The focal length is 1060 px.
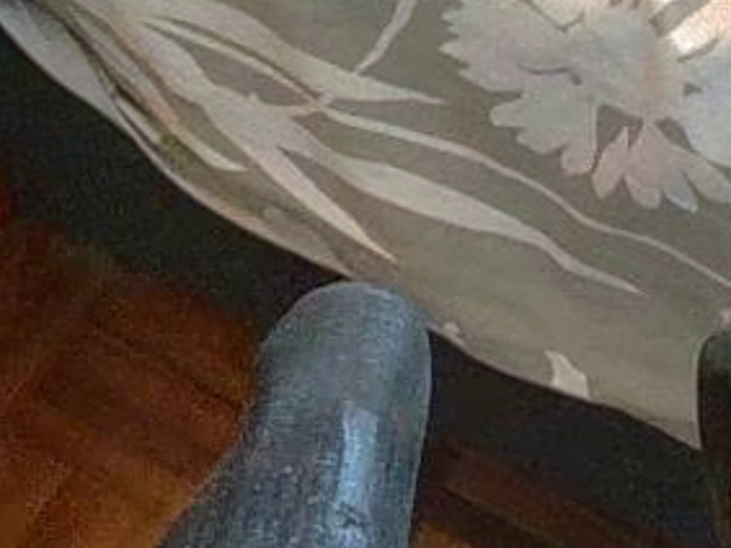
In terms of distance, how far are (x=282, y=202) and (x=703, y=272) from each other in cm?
16.1

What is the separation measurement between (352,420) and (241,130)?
12.59 inches

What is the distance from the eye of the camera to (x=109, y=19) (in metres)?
0.39

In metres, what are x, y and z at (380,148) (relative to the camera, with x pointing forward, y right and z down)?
(0.354, 0.006, -0.042)

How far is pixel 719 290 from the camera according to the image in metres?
0.33

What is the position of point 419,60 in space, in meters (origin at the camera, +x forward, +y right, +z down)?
(0.322, 0.017, -0.065)

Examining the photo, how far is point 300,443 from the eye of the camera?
0.07m

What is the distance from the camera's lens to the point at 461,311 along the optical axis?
1.278 ft

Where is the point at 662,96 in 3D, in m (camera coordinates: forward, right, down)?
(0.283, 0.082, -0.049)

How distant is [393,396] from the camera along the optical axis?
0.263 ft

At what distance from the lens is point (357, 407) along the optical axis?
0.07 m

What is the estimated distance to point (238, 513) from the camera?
0.07m

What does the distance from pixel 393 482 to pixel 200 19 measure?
0.31 m

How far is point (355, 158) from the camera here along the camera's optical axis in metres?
0.36

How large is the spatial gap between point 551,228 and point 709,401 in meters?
0.25

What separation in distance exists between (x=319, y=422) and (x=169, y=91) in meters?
0.34

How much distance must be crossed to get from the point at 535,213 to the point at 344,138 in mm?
70

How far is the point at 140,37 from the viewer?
381 millimetres
